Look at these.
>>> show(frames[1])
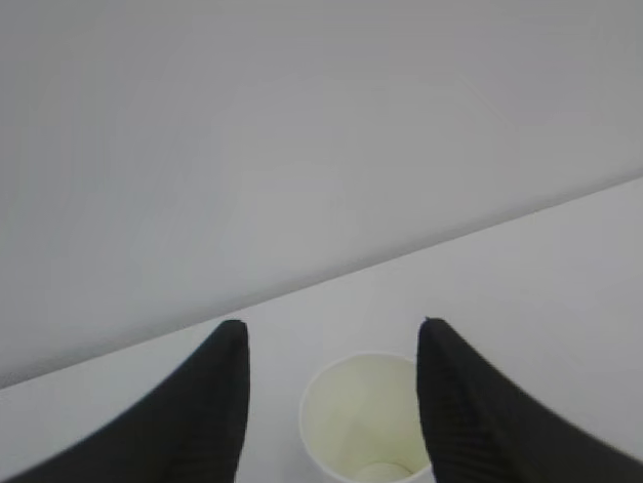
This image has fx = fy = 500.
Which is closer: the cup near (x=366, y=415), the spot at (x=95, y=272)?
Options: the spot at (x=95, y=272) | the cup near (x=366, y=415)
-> the cup near (x=366, y=415)
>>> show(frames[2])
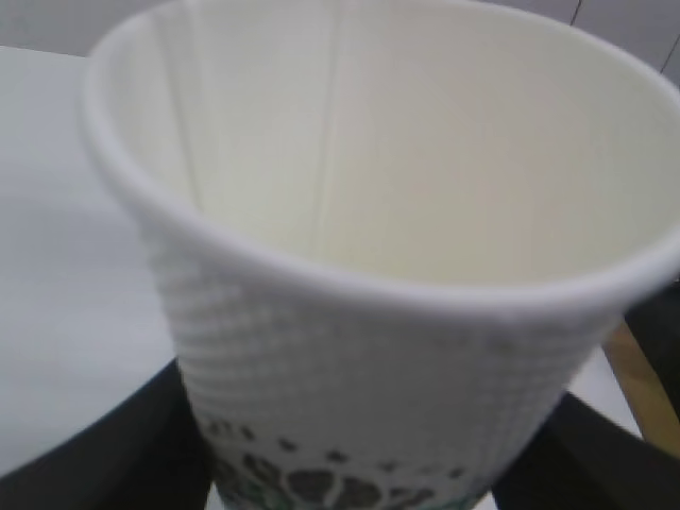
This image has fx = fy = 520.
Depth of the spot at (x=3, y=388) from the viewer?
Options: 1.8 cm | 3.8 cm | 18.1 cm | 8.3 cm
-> 18.1 cm
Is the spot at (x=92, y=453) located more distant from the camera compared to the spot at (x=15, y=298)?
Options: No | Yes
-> No
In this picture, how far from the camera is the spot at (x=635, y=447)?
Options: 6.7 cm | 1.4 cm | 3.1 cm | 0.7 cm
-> 6.7 cm
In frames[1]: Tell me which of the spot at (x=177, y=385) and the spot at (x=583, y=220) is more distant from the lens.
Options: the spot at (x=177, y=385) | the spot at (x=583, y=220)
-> the spot at (x=583, y=220)
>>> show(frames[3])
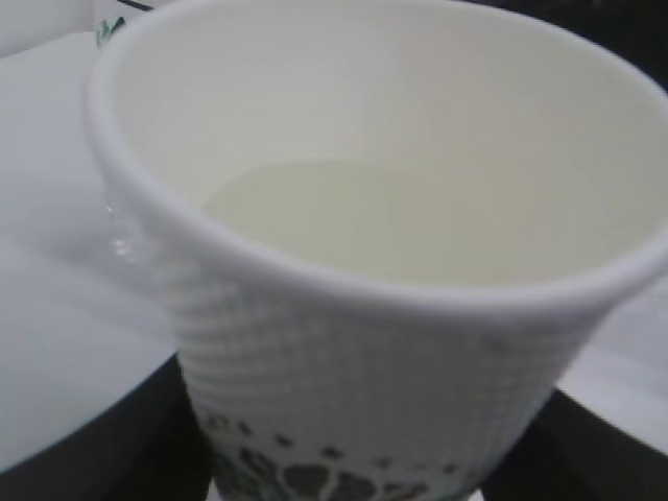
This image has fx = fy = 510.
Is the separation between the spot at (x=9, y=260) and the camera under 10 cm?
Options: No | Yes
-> No
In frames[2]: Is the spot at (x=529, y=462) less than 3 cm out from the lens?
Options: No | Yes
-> No
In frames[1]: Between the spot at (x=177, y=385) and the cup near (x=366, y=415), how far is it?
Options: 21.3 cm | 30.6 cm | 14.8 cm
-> 30.6 cm
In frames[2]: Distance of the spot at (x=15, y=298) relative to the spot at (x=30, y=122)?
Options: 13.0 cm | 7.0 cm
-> 13.0 cm
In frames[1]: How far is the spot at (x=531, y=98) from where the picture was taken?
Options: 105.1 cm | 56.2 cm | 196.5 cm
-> 56.2 cm
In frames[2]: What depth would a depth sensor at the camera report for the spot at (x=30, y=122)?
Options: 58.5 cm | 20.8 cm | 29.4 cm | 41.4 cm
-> 29.4 cm
